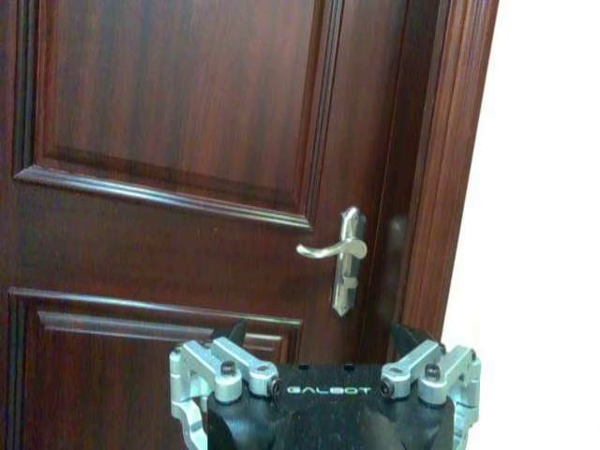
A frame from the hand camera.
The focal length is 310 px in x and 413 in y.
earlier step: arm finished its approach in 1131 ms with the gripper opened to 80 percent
> Please tell me the depth of the door handle seen at (338, 254) as seen from the camera.
0.575 meters
> Camera-to-spot at (187, 148) range?
0.514 meters
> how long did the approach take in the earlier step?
the approach took 1131 ms.
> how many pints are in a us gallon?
8 pints
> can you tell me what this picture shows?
a robot gripper is in front of a dark reddish-brown paneled door with a silver lever handle, next to a white wall.
> Tell me if the spot at (369, 93) is farther away than the spot at (452, 37).
yes
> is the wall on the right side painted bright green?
no, it's white
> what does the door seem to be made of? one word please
wood
> Distance of the spot at (513, 357) from the lens?
0.553 meters
